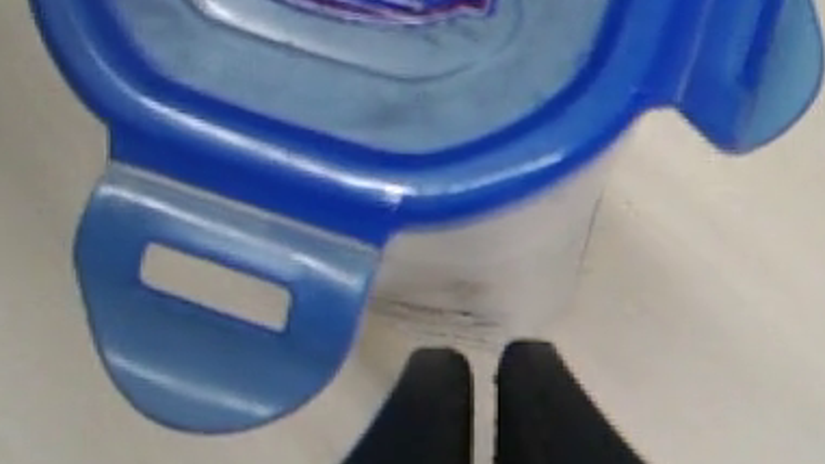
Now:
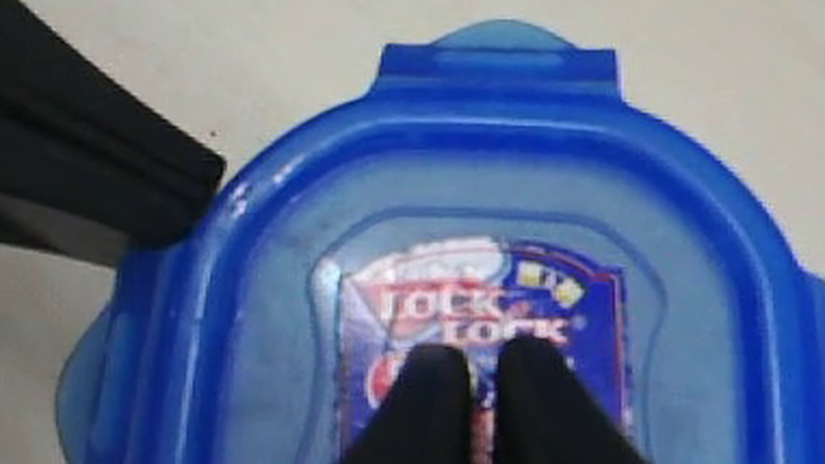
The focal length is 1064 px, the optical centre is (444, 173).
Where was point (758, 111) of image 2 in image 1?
out of view
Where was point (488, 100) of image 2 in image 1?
out of view
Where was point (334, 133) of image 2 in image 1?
out of view
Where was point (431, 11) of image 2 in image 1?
out of view
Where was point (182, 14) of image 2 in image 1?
out of view
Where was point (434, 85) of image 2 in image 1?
out of view
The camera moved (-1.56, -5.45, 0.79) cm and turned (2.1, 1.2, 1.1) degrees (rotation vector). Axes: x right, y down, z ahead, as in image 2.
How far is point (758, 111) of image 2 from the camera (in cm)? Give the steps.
Match in image 1: out of view, so can't triangulate
Estimated depth ≈ 31.8 cm
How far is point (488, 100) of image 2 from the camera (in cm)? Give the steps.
Match in image 1: out of view, so can't triangulate
Estimated depth ≈ 13.6 cm
